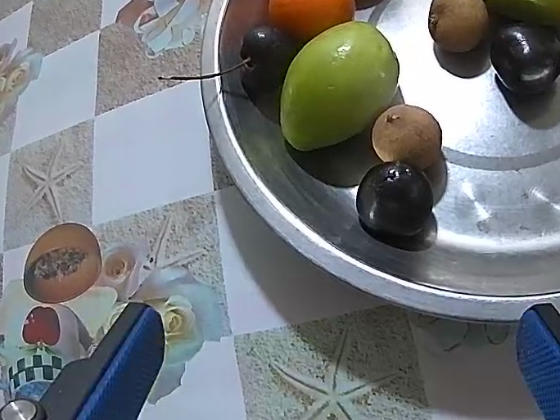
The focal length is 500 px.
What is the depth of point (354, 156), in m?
0.198
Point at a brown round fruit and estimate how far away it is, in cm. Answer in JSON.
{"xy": [459, 15], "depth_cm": 18.9}
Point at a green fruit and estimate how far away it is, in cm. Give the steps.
Location: (340, 79)
Opposite edges: (280, 112), (395, 55)
Size in pixels = sqrt((395 - 280)**2 + (112 - 55)**2) = 128 px
Actual size ~ 4.8 cm
Depth = focal length * actual size / size in pixels = 500 * 4.8 / 128 = 18.8 cm
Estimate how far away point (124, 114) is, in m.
0.239
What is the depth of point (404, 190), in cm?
16.8
